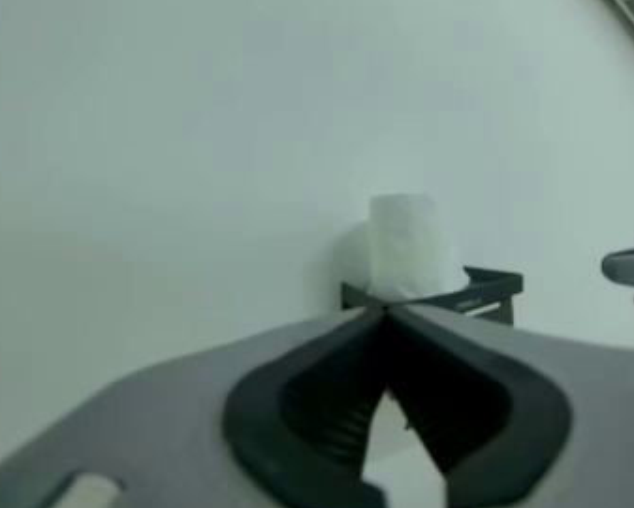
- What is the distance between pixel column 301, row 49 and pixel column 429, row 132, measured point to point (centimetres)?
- roughly 21 cm
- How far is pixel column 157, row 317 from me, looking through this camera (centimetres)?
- roughly 27 cm
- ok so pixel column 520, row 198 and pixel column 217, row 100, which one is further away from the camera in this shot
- pixel column 520, row 198
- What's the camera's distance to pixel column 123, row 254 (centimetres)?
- roughly 26 cm
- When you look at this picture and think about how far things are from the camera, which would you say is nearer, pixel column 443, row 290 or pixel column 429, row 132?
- pixel column 443, row 290
